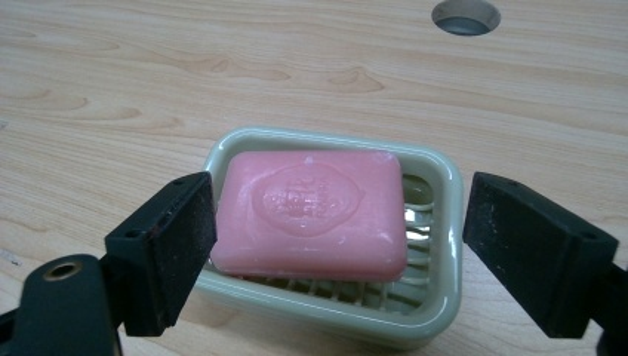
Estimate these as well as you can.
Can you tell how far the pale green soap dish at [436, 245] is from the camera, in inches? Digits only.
5
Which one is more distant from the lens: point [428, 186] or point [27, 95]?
point [27, 95]
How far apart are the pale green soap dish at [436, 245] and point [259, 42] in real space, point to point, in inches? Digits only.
8
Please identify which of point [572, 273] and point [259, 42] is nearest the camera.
point [572, 273]
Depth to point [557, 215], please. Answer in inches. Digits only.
3
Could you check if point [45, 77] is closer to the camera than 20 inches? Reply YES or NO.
YES.
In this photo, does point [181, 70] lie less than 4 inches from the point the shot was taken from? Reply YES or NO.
NO.
